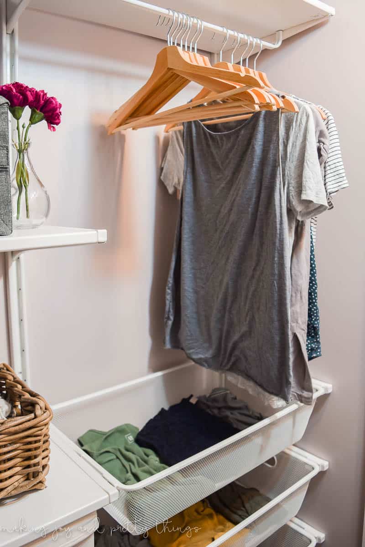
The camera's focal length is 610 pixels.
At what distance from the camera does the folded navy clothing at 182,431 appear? 1.58m
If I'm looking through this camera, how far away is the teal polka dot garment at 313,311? 1.45m
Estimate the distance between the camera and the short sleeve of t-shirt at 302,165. 1.33m
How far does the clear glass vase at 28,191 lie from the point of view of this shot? 1.17m
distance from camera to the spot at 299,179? 1.33m
